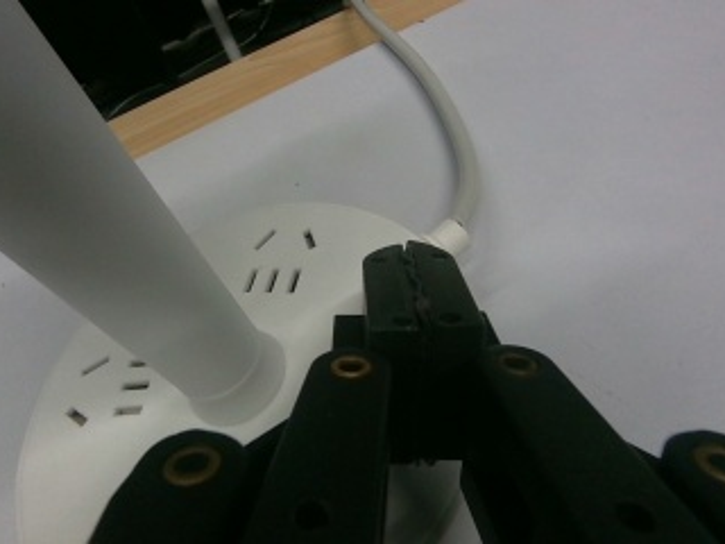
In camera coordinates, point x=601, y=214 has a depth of 6.1 inches.
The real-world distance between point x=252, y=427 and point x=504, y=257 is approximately 3.6 inches.
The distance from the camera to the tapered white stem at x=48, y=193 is 2.4 inches.
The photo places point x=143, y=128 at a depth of 11.8 inches.
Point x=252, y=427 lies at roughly 4.2 inches from the camera.
